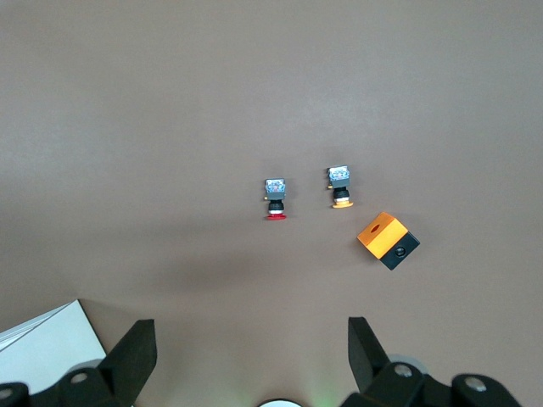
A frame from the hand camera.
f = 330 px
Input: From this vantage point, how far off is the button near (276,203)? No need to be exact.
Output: Approximately 0.61 meters
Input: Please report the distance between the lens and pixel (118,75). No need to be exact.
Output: Approximately 0.61 meters
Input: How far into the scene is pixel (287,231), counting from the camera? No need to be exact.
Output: Approximately 0.64 meters
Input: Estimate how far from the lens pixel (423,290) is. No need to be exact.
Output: Approximately 0.65 meters
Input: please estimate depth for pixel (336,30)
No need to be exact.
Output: Approximately 0.58 meters
